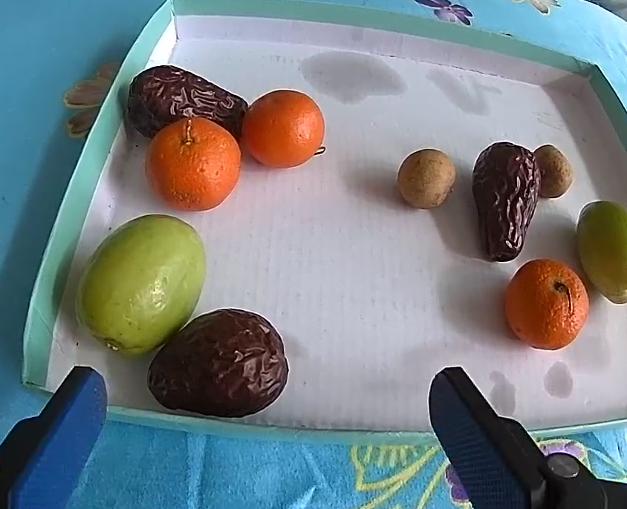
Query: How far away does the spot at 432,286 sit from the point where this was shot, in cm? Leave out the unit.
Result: 18.3
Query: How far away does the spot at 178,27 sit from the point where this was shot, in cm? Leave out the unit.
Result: 24.5
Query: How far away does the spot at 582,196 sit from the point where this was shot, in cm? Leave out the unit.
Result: 22.5
